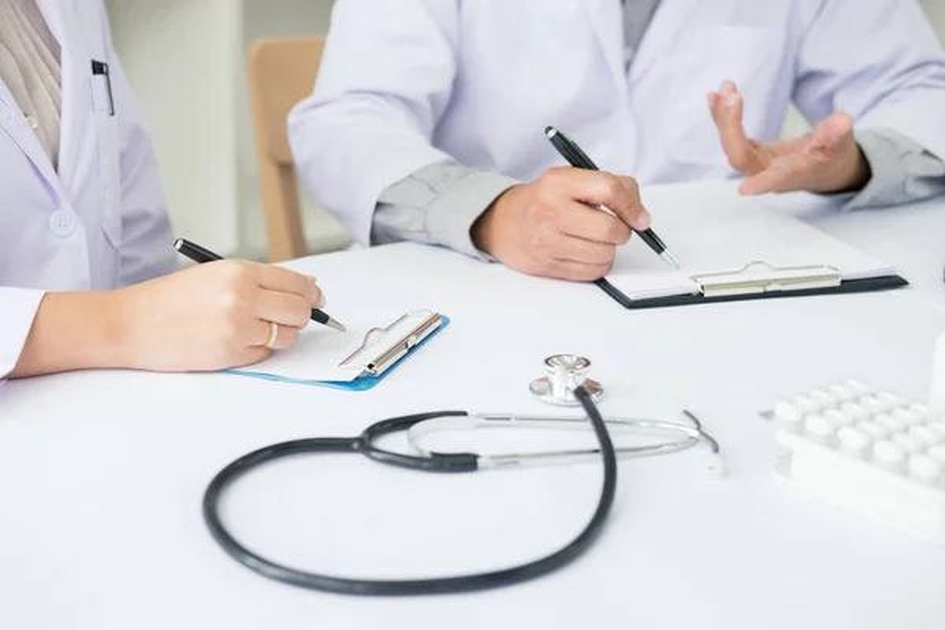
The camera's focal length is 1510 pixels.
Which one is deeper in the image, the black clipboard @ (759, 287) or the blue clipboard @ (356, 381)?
black clipboard
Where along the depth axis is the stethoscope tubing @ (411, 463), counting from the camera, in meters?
0.856
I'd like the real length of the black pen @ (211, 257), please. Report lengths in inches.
5.2
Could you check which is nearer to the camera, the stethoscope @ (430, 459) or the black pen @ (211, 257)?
stethoscope
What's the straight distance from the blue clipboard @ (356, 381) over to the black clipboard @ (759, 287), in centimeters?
32.9
